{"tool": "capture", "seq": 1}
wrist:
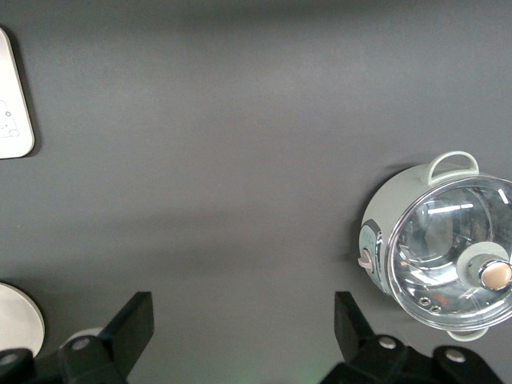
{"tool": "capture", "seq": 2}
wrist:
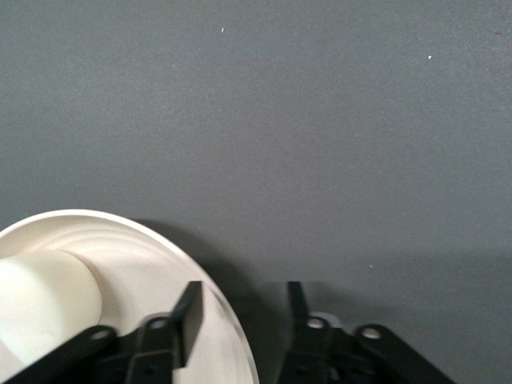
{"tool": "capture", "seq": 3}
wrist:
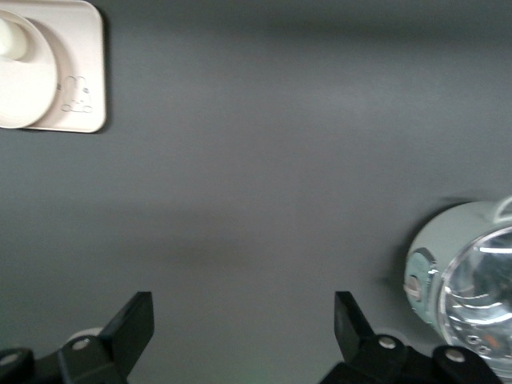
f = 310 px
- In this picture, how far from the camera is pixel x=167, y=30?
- 52.8 cm
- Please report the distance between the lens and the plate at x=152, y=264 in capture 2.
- 17.9 cm
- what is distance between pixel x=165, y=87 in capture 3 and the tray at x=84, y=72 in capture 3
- 14.9 cm
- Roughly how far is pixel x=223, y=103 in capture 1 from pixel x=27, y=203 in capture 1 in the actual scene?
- 41.4 cm
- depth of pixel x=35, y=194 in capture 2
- 20.0 cm
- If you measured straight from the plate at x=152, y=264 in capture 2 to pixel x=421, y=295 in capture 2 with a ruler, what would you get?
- 14.9 cm
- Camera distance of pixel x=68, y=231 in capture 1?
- 58.7 cm
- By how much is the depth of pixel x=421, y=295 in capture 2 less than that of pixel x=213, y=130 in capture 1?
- 37.8 cm
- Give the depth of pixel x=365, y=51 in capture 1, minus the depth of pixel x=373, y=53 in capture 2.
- 34.9 cm
